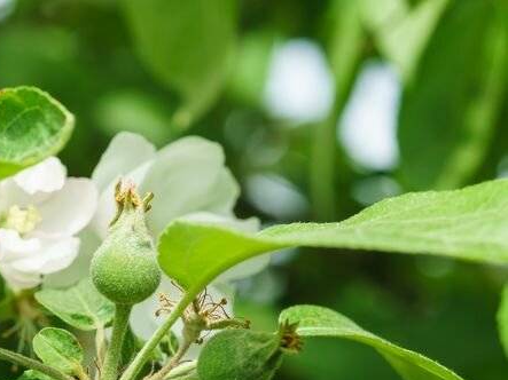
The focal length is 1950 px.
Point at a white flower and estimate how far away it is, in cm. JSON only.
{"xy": [173, 198], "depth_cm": 42.1}
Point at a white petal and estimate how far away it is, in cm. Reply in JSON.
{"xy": [182, 179], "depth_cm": 42.1}
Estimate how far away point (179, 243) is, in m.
0.321
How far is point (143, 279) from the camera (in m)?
0.343
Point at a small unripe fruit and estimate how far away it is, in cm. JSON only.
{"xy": [126, 254], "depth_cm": 34.5}
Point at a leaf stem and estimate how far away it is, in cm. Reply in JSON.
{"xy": [43, 370], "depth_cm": 34.8}
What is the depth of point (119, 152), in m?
0.404
